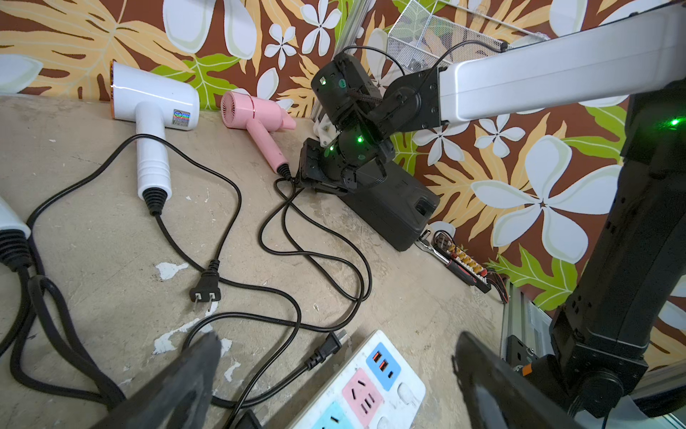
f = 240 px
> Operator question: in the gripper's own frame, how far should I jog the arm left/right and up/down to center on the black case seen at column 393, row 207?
right 102 mm and down 116 mm
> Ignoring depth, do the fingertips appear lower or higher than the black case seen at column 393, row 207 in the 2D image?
lower
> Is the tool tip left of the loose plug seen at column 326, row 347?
no
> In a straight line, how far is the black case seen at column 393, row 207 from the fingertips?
386 mm
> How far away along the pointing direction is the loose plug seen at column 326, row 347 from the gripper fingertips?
103 mm
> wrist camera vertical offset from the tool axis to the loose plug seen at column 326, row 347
down 146 mm
